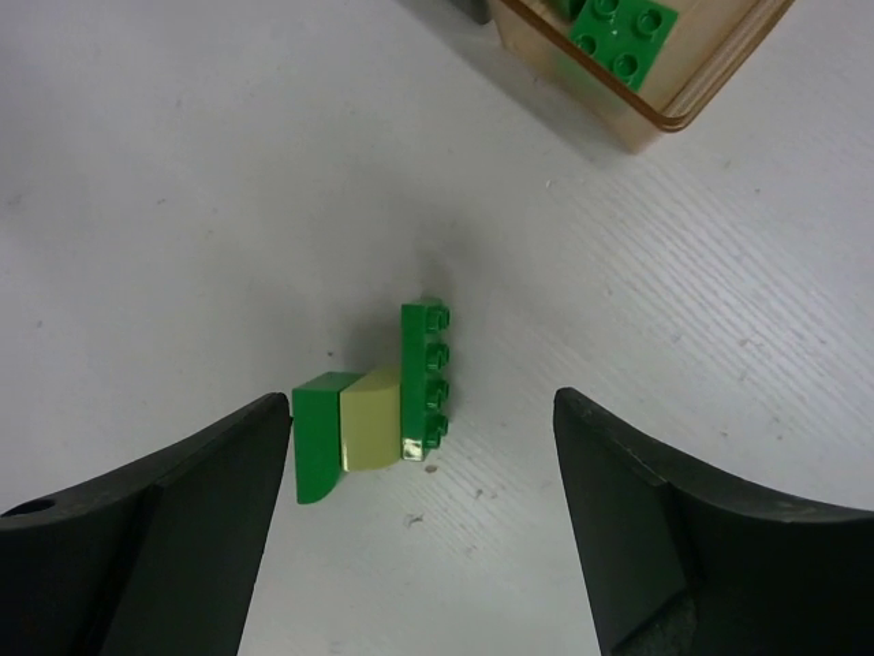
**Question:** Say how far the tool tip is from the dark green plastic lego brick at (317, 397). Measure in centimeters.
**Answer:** around 7.0 cm

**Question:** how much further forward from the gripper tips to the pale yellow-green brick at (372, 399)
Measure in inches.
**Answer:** around 1.2 in

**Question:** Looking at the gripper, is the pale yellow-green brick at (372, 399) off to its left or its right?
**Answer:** left

